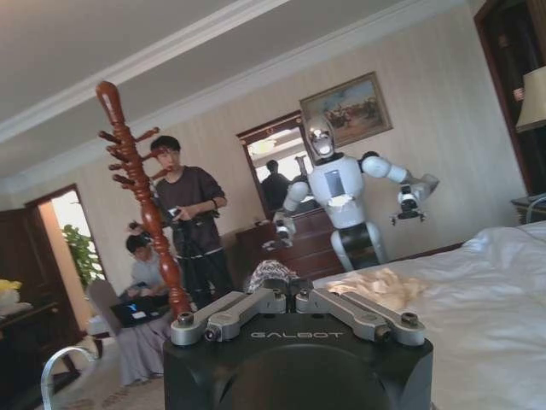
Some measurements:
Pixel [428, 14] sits 126 in from the camera.
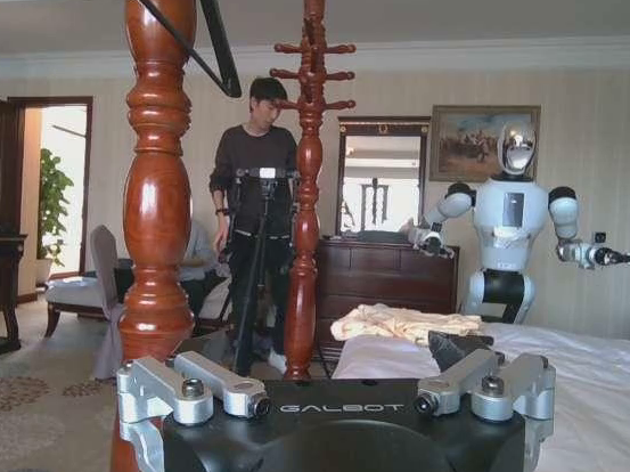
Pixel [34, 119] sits 178 in from the camera.
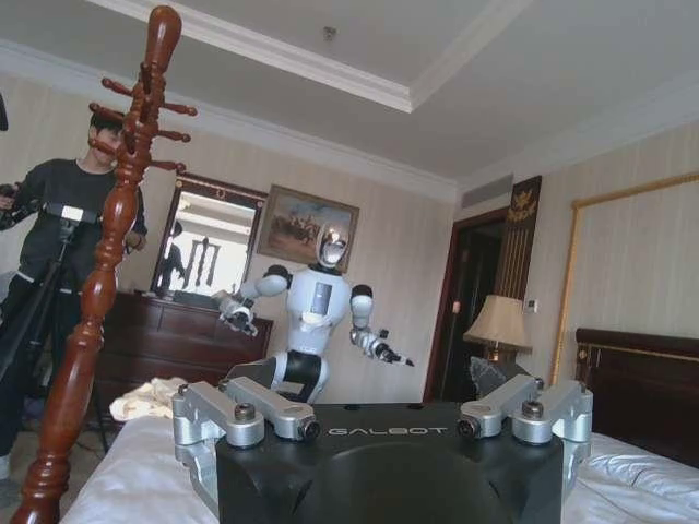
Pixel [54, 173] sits 77 in from the camera.
